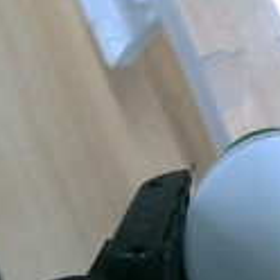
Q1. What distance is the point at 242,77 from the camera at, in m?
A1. 0.274 meters, roughly.

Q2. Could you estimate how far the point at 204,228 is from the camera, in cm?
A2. It's roughly 8.5 centimeters from the lens.

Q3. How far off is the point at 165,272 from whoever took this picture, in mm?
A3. Close to 75 millimeters.

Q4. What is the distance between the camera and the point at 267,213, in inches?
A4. Looks like 3.2 inches.

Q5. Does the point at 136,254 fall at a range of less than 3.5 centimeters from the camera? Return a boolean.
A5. false

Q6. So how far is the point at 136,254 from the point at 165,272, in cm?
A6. Close to 0.6 centimeters.

